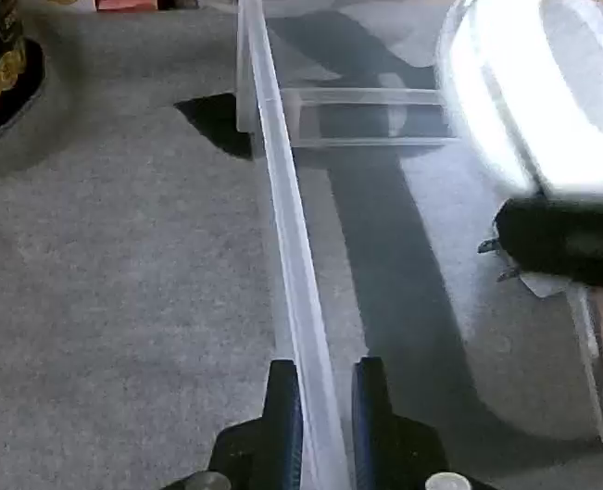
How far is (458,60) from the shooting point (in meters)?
0.116

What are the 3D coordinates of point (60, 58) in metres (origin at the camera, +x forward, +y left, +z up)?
(0.225, 0.107, 0.081)

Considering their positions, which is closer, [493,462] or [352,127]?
[493,462]

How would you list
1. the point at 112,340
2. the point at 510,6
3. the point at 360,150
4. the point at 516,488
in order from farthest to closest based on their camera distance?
the point at 360,150, the point at 112,340, the point at 516,488, the point at 510,6

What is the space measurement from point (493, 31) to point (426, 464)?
86 millimetres

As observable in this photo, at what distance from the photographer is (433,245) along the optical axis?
0.211m

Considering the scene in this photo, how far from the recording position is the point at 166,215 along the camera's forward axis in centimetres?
20.9

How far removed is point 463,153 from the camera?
0.814 feet

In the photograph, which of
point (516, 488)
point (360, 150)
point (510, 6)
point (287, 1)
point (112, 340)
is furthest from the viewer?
point (360, 150)

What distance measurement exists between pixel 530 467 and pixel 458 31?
0.420 feet

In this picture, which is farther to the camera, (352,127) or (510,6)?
(352,127)

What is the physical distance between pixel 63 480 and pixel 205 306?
0.074 m

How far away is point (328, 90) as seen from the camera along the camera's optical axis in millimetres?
234

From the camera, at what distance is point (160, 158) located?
0.225 m

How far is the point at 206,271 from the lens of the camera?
0.642 feet

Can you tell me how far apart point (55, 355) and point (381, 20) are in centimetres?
17.2

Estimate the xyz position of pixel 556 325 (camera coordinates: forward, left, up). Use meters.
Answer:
(0.191, -0.092, -0.030)

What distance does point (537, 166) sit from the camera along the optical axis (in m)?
0.110

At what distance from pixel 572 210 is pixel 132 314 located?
0.454ft

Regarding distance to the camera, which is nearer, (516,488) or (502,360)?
(516,488)

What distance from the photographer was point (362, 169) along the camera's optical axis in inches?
9.28

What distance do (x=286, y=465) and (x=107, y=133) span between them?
185mm

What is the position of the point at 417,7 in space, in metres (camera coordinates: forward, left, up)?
(0.208, -0.045, 0.094)
